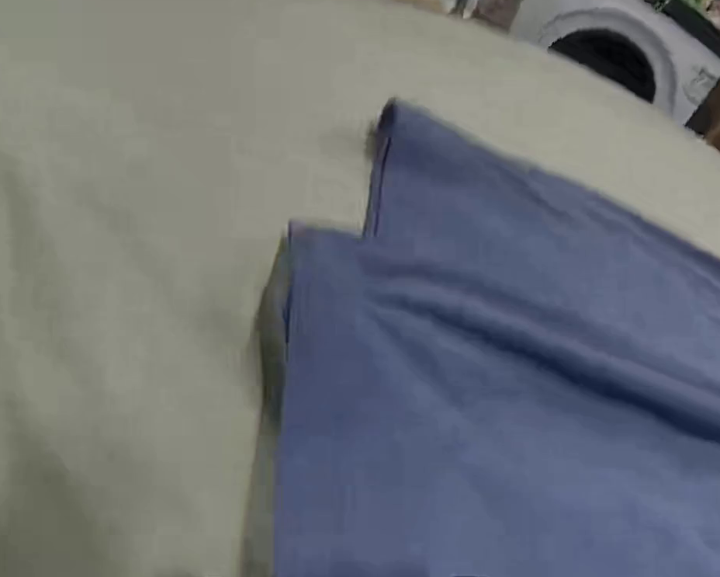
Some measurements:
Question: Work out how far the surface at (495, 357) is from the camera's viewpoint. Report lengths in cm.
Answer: 17.9 cm

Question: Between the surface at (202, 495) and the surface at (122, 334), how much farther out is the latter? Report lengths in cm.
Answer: 2.2 cm

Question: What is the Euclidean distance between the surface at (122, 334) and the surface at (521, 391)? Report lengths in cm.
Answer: 15.6 cm

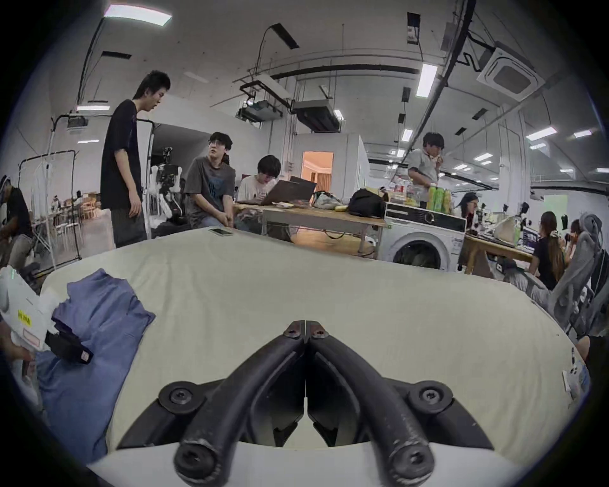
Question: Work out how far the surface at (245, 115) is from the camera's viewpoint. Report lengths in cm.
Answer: 457.9 cm

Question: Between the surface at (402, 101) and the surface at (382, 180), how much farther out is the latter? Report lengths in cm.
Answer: 227.0 cm

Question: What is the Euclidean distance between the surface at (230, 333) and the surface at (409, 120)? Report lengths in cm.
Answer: 861.4 cm

